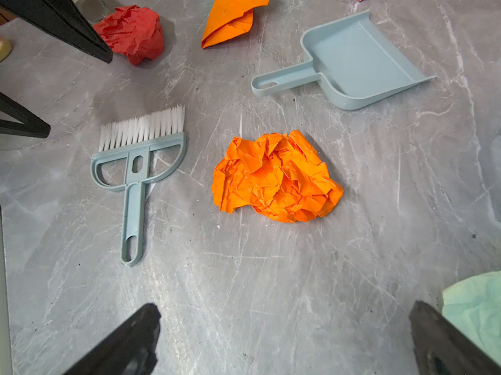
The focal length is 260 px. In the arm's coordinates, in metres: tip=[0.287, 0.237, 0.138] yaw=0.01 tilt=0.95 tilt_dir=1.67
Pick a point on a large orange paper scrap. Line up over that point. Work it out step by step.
Large orange paper scrap: at (271, 173)
Spot straight below the gripper: (300, 312)
Gap right in the image ≈ -0.023 m
Gap up in the image ≈ 0.111 m
Image right, in the arm's axes = (cos(yaw), sin(yaw)) = (cos(0.01), sin(0.01)) = (1.000, 0.010)
Image up, in the arm's axes = (-sin(yaw), cos(yaw)) = (-0.010, 1.000)
Move = gap right * image right + gap up * image up = -0.023 * (1.000, 0.010) + 0.111 * (-0.010, 1.000) = (-0.024, 0.111) m
Goal = tip + move = (0.287, 0.237) + (-0.024, 0.111) = (0.263, 0.348) m
Distance to move = sqrt((-0.024)^2 + 0.111^2) = 0.114 m
Already lined up (within 0.02 m)? 0.114 >= 0.02, so no
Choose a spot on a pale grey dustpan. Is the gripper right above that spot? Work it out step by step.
Pale grey dustpan: at (355, 62)
Spot straight below the gripper: (300, 312)
Gap right in the image ≈ 0.076 m
Gap up in the image ≈ 0.251 m
Image right, in the arm's axes = (cos(yaw), sin(yaw)) = (cos(0.01), sin(0.01)) = (1.000, 0.010)
Image up, in the arm's axes = (-sin(yaw), cos(yaw)) = (-0.010, 1.000)
Move = gap right * image right + gap up * image up = 0.076 * (1.000, 0.010) + 0.251 * (-0.010, 1.000) = (0.073, 0.252) m
Goal = tip + move = (0.287, 0.237) + (0.073, 0.252) = (0.360, 0.489) m
Distance to move = sqrt(0.073^2 + 0.252^2) = 0.262 m
Lined up (within 0.02 m)? 0.262 >= 0.02, so no
